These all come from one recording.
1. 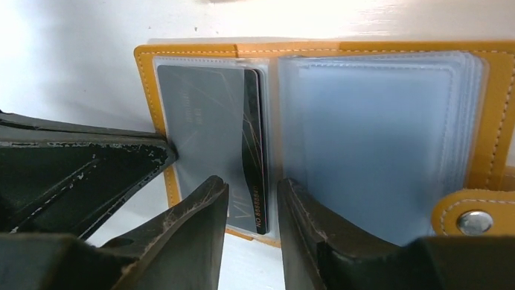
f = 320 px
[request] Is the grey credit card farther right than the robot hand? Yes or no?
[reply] no
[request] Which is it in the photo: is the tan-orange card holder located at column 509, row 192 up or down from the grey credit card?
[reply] down
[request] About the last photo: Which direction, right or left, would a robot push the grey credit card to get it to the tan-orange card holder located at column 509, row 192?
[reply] right
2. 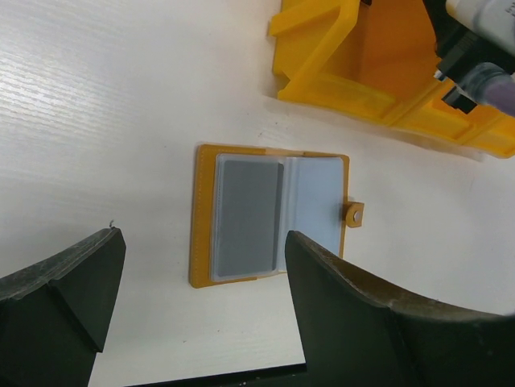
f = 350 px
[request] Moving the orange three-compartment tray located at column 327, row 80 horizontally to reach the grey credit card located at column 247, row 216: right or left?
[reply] left
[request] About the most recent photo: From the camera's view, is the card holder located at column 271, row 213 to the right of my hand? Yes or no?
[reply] yes
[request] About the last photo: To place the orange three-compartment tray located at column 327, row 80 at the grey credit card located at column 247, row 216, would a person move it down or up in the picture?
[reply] down
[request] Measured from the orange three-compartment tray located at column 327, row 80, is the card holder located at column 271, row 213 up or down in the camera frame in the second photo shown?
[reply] down
